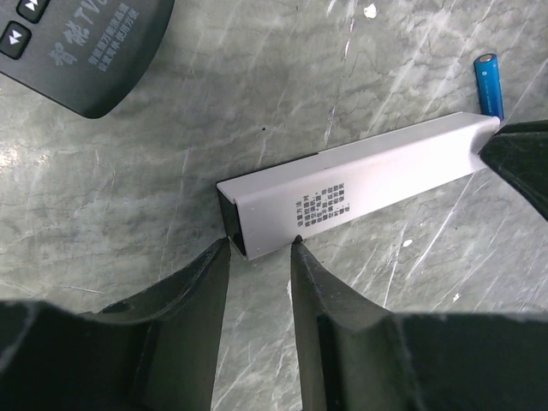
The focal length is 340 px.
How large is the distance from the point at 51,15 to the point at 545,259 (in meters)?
0.443

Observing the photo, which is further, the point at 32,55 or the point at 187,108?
the point at 187,108

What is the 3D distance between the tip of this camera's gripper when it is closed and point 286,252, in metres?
0.032

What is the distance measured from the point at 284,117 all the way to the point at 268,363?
14.9cm

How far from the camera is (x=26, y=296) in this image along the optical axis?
12.6cm

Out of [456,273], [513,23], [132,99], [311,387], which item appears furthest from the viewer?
[456,273]

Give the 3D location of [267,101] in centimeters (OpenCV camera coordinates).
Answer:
(-0.2, -4.4, 14.0)

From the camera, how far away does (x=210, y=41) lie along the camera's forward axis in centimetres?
12.1

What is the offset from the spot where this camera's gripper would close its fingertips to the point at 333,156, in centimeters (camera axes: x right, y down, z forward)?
(3.3, -4.1, 0.3)

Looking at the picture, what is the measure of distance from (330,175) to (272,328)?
0.104 m

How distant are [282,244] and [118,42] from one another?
0.300 feet

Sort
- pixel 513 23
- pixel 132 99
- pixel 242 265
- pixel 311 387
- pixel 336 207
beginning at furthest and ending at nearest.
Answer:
pixel 513 23, pixel 242 265, pixel 336 207, pixel 132 99, pixel 311 387

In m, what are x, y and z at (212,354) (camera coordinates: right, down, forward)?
(-0.020, 0.050, 0.113)

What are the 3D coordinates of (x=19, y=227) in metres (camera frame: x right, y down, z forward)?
(-0.089, 0.007, 0.116)

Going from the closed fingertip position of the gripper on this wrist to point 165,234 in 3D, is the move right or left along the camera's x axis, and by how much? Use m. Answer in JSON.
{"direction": "left", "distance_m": 0.040}

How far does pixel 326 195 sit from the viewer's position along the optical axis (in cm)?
14.2

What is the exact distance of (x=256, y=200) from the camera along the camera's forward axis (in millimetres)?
127

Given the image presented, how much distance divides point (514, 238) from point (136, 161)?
318mm

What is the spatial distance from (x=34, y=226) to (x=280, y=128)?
10.2 cm

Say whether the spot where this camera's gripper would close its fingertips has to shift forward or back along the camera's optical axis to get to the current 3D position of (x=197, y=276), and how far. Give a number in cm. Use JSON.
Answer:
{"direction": "back", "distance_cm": 4.9}

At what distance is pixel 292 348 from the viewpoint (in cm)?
21.2

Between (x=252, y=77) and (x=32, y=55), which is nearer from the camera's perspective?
(x=32, y=55)

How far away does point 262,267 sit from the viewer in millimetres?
174

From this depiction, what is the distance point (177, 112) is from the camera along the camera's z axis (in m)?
0.126

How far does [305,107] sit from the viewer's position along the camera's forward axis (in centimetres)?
14.9

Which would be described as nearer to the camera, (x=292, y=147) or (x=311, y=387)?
(x=311, y=387)

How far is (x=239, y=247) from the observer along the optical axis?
0.139 m
